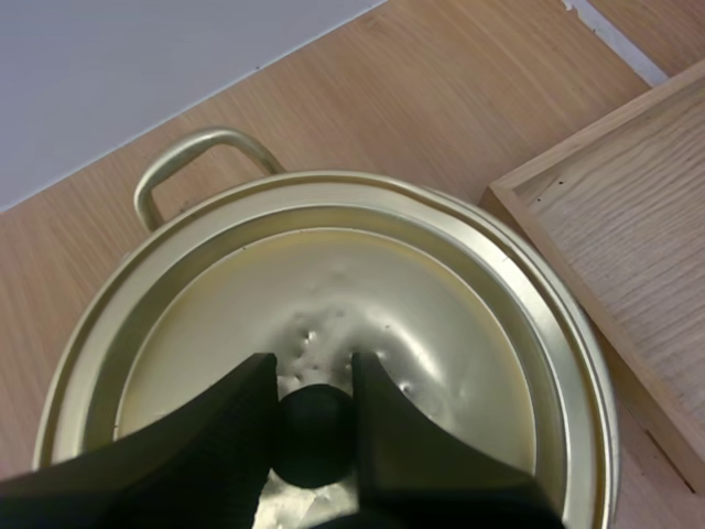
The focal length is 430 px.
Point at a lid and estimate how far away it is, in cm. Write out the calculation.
Position in the image: (314, 267)
Edges: (90, 306), (604, 366)
Apparent size = sqrt((604 - 90)**2 + (366 - 306)**2) = 517 px
Real size ~ 16.2 cm
Depth = focal length * real size / apparent size = 430 * 16.2 / 517 = 13.5 cm
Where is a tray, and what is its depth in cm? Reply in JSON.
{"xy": [608, 203], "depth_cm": 21.5}
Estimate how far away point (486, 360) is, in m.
0.137
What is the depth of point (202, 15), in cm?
21.7
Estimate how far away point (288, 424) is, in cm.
11.4
